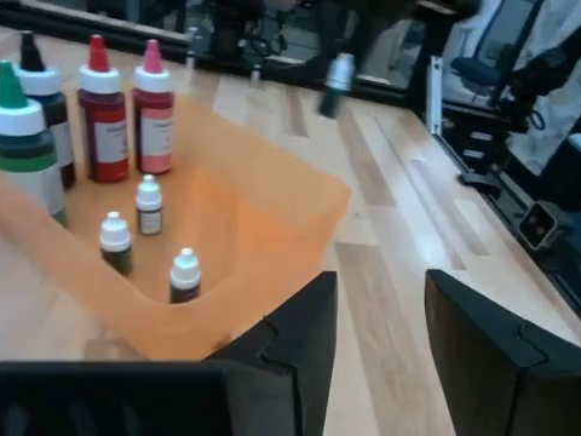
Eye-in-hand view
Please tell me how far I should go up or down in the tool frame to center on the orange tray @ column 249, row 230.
Move 2.9 in down.
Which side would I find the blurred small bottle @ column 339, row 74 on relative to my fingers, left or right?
I'm going with left.
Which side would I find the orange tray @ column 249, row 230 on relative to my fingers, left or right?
I'm going with left.
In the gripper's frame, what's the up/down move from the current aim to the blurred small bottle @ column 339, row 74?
A correction of 2.3 in up.
